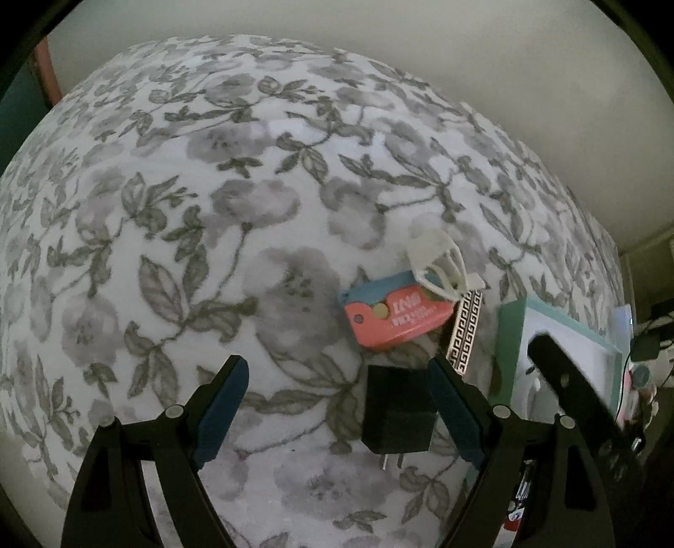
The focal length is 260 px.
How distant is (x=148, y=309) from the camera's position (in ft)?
0.46

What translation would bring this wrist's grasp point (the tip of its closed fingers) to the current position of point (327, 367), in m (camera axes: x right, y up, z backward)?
(-0.005, -0.012, -0.022)

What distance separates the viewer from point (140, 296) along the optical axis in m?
0.14

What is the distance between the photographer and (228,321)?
14.9cm

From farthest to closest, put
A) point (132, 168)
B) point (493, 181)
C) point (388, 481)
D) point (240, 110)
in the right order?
point (493, 181) > point (240, 110) > point (132, 168) > point (388, 481)

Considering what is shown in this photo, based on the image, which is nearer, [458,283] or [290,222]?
[458,283]

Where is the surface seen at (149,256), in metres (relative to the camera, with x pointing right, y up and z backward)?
(-0.132, 0.024, -0.148)

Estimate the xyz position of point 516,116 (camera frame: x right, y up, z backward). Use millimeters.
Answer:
(306, 295, -283)

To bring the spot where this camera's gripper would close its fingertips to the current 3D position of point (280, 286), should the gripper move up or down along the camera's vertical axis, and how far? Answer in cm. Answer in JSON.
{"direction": "up", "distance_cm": 3.7}

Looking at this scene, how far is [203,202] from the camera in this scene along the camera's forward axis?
0.546ft

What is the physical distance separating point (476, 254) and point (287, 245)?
155 mm

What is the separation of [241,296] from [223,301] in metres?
0.01

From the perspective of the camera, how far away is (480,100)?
11.50 inches

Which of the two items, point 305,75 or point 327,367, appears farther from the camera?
point 305,75

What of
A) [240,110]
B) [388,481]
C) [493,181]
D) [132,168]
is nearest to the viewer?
[388,481]

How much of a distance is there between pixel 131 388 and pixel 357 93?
1.150ft

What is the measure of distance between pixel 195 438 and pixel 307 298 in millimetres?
112

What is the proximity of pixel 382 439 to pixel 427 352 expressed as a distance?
0.07 meters

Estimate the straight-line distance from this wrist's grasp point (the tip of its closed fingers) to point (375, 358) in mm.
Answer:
39

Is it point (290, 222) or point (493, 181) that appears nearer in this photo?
point (290, 222)

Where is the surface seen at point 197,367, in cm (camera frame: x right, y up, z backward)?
(-8.4, -4.7, -13.7)

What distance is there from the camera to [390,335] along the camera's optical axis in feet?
0.47

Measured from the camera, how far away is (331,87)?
23.3cm

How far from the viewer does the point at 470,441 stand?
0.07m

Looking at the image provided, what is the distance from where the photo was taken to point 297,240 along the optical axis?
17.2cm

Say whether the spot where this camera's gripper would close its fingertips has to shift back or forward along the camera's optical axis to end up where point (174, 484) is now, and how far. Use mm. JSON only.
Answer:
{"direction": "back", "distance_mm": 90}

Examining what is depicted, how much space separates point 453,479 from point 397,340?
0.13 metres
